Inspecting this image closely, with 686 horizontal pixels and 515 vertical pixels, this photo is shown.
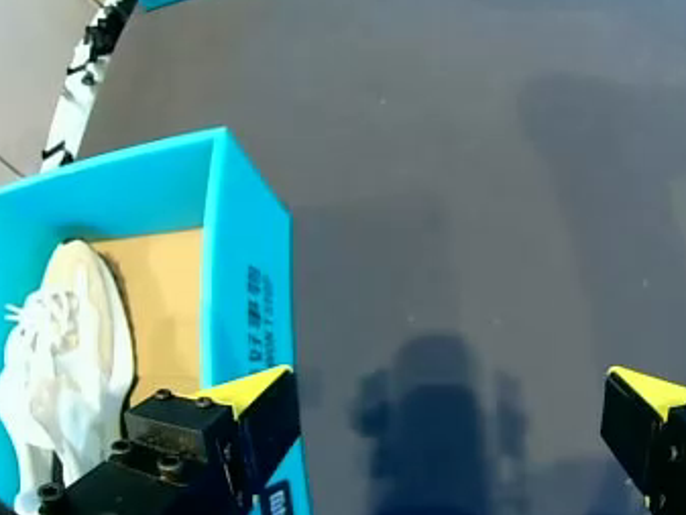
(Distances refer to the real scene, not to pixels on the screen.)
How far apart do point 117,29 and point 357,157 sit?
207.6 centimetres

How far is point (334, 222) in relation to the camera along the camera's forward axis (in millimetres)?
395

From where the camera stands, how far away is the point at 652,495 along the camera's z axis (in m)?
0.06

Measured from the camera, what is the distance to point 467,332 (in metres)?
0.34

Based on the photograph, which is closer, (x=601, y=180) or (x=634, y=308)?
(x=634, y=308)

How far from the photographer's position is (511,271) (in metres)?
0.35

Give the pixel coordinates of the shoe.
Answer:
(60,347)

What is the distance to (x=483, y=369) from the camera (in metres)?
0.33

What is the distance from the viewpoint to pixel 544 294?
33.4cm

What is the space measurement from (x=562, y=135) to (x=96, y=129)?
23.46 inches

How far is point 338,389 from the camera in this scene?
0.35m

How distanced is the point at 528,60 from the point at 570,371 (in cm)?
33.8

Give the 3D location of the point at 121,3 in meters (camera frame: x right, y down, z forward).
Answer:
(-1.268, -1.236, 1.765)

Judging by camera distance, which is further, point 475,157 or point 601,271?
point 475,157

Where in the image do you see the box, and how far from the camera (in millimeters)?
(243, 326), 275 millimeters

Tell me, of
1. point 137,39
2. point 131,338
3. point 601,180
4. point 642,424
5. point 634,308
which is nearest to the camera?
point 642,424

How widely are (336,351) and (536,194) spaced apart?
227 mm

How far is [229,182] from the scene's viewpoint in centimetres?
28.0

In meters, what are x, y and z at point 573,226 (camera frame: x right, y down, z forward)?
(0.204, -0.025, 0.346)
